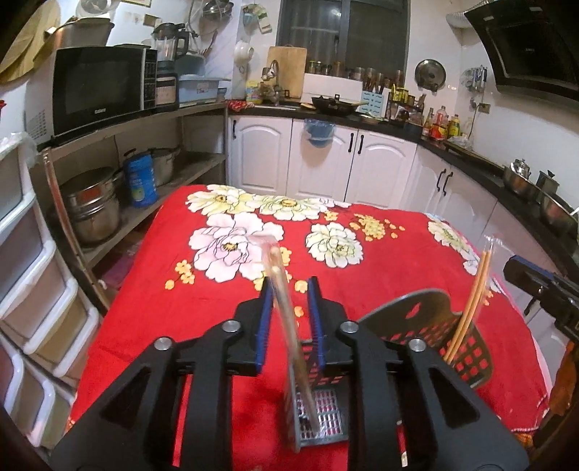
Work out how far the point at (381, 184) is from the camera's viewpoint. I'd estimate 139.2 centimetres.
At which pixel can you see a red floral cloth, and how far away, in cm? (380, 286), 32.8 centimetres
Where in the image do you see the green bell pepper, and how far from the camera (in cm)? There isn't a green bell pepper in this view.
